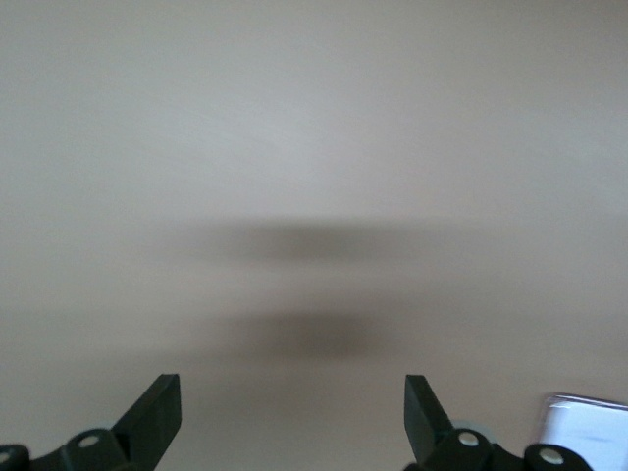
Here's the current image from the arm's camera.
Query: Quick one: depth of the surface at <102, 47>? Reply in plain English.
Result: Roughly 27.0 cm from the viewpoint.
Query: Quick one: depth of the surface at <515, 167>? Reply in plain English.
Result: Roughly 30.4 cm from the viewpoint.
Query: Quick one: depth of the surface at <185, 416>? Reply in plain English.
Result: Roughly 31.9 cm from the viewpoint.
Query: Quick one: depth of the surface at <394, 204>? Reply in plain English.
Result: Roughly 30.3 cm from the viewpoint.
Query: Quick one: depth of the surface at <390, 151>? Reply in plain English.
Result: Roughly 29.6 cm from the viewpoint.
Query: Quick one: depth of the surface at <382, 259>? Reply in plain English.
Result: Roughly 30.9 cm from the viewpoint.
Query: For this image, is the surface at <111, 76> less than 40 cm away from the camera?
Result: Yes.
